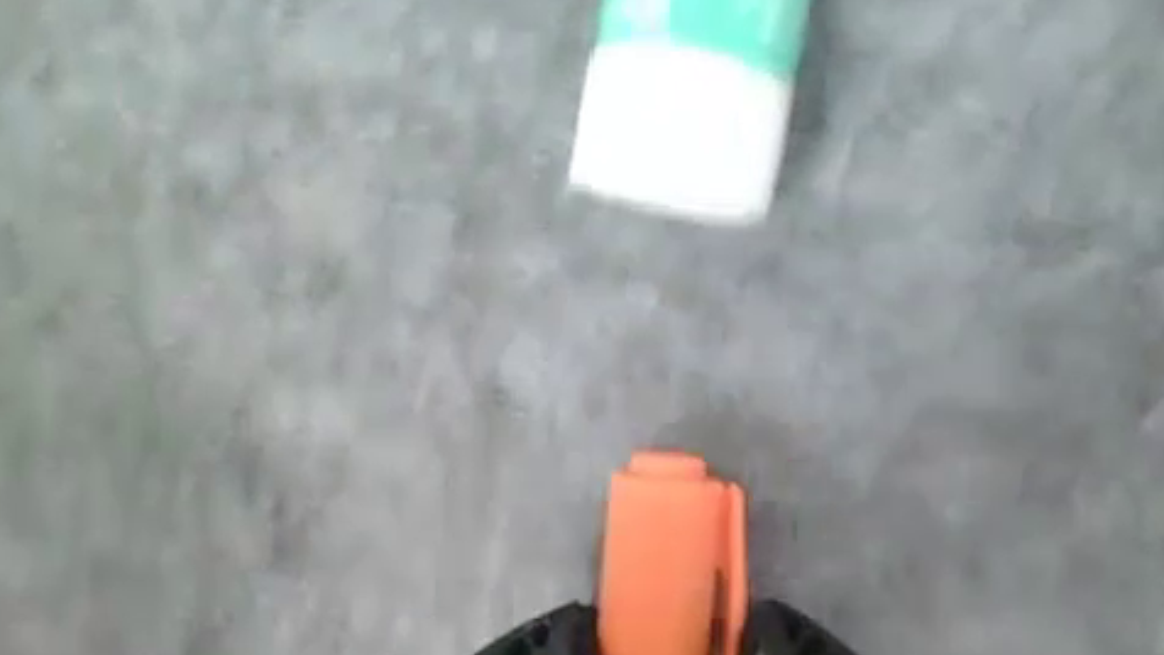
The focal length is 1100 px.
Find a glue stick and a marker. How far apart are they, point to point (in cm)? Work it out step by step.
Glue stick: pixel (685, 108), depth ≈ 10.7 cm
Marker: pixel (673, 553), depth ≈ 11.3 cm
Difference across the image ≈ 4.4 cm
Depth difference = 11.3 − 10.7 = 0.6 cm
Distance = √(difference across the image² + depth difference²) = √(4.4² + 0.6²) = 4.4 cm
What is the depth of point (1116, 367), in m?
0.127
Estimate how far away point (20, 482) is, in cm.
13.2
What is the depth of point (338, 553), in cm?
13.2
